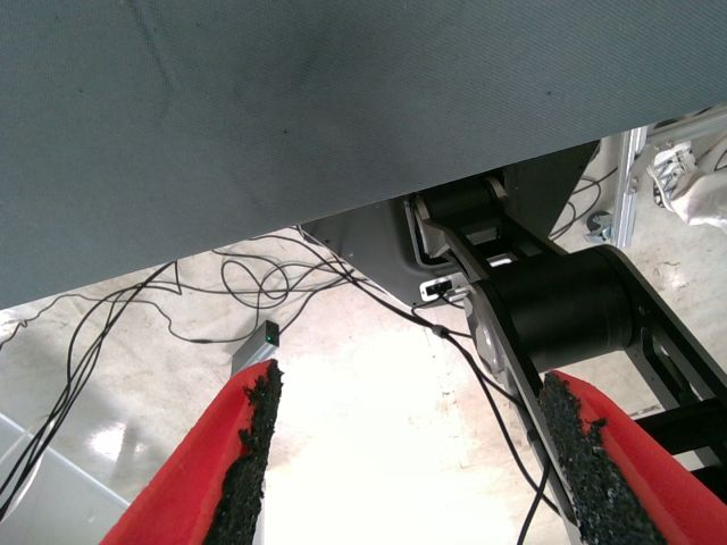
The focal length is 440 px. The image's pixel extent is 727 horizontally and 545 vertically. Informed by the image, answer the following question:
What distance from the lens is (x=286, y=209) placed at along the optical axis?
0.183 metres

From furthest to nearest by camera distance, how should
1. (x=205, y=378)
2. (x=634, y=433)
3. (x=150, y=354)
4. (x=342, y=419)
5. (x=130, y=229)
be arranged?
1. (x=342, y=419)
2. (x=205, y=378)
3. (x=150, y=354)
4. (x=130, y=229)
5. (x=634, y=433)

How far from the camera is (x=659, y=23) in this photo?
0.164 meters

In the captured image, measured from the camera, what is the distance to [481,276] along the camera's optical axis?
22.65 inches

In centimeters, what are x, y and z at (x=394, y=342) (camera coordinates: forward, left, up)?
(145.1, -7.7, -21.4)

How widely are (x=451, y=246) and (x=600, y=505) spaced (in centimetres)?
66.5

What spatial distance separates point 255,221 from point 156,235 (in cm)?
4.0

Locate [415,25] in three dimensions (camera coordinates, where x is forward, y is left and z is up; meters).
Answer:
(0.149, -0.015, 0.085)

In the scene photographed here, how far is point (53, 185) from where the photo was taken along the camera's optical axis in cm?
16.0

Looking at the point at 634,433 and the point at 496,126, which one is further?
the point at 496,126

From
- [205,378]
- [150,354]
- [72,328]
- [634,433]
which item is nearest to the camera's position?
[634,433]

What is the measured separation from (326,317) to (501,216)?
720 millimetres

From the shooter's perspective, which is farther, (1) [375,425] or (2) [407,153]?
(1) [375,425]

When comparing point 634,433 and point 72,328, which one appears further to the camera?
point 72,328

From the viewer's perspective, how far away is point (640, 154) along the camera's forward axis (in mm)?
1074

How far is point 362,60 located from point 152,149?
0.267 feet

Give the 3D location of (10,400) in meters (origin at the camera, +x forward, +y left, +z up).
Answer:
(1.295, 1.068, -0.366)

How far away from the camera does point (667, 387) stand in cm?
43.7

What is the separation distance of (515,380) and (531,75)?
13.21 inches

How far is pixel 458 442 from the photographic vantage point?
188.5 centimetres

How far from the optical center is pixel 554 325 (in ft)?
1.513

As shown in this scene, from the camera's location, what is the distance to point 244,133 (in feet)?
0.527

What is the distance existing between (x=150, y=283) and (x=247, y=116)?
116.2 cm
